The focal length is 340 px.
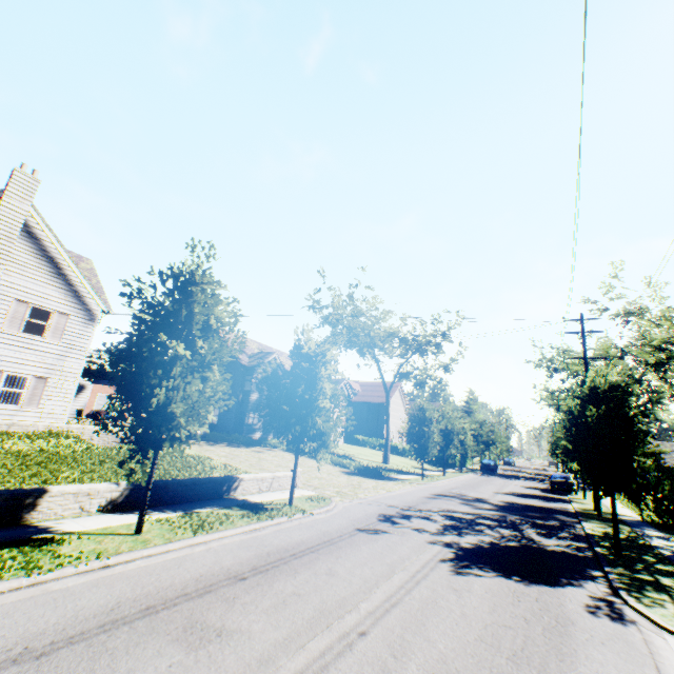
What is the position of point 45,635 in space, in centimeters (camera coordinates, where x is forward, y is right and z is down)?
(450, -389, 399)

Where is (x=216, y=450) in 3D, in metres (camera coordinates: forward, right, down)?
(23.41, -8.38, 7.86)

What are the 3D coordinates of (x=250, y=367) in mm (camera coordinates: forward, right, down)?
(33188, -8556, 2956)

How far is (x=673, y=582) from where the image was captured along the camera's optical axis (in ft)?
29.9

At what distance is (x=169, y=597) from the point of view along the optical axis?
5.76 m

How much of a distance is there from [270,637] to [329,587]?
6.87ft

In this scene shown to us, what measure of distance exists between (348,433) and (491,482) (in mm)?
28245

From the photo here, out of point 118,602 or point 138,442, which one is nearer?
point 118,602

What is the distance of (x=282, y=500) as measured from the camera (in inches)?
540

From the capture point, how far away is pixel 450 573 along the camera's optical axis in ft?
26.9

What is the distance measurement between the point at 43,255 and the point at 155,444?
636 inches

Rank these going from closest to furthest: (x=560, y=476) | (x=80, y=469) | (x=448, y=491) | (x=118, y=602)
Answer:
1. (x=118, y=602)
2. (x=80, y=469)
3. (x=448, y=491)
4. (x=560, y=476)

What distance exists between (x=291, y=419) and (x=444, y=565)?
6740mm

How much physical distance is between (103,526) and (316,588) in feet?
19.1

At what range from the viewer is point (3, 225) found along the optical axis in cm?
1594

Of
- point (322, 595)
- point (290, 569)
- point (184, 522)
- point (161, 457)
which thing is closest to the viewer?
point (322, 595)

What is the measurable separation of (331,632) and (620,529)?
695 inches

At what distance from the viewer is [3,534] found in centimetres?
734

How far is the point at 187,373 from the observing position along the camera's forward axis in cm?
852

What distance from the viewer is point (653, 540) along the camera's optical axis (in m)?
14.2

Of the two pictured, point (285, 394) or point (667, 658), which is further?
point (285, 394)

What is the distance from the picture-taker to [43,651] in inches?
166

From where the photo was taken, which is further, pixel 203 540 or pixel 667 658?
pixel 203 540
